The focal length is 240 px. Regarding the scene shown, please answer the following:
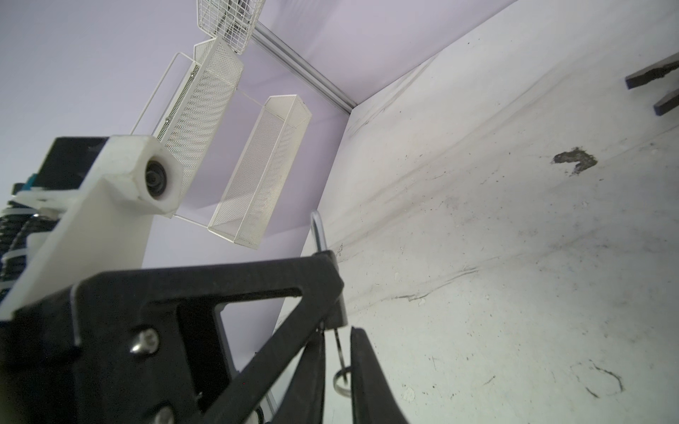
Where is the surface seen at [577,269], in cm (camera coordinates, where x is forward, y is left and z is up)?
(19.3, -19.7, -4.9)

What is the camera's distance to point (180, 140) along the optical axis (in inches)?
16.96

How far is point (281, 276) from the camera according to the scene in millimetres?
88

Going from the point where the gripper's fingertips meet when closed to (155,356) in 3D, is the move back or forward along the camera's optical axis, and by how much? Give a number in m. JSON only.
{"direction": "back", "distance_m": 0.023}

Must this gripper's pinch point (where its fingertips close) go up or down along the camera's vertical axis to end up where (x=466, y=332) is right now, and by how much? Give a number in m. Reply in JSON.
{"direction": "down", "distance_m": 0.071}

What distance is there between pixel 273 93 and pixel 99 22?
1.167 ft

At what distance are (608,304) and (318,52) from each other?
693mm

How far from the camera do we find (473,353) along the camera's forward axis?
0.751 ft

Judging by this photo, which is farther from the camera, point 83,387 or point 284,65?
point 284,65

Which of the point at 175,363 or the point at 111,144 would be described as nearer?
the point at 175,363

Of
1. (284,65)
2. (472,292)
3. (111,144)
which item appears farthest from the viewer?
(284,65)

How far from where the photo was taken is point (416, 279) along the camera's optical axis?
314 mm

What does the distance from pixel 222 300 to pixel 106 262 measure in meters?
0.066

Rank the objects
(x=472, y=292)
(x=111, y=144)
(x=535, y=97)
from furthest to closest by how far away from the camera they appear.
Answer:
(x=535, y=97), (x=472, y=292), (x=111, y=144)

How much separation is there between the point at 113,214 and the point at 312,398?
0.115 m

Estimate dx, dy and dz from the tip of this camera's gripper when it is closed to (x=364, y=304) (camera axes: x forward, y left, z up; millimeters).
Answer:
(279, -46, -96)

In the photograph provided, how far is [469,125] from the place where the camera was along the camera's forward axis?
1.117 feet

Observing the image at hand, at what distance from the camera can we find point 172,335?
0.079 meters

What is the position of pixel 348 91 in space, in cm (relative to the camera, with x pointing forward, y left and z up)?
(73.2, -4.0, 32.7)

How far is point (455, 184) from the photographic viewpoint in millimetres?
322

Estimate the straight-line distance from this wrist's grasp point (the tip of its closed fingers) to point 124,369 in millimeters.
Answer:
64

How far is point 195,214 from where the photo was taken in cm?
55.0

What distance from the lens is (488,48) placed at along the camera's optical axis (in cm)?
36.7

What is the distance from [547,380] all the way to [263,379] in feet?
0.748

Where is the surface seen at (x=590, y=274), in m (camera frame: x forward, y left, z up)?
(0.186, -0.200, -0.051)

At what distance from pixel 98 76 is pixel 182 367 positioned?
64.2cm

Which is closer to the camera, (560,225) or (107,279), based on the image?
(107,279)
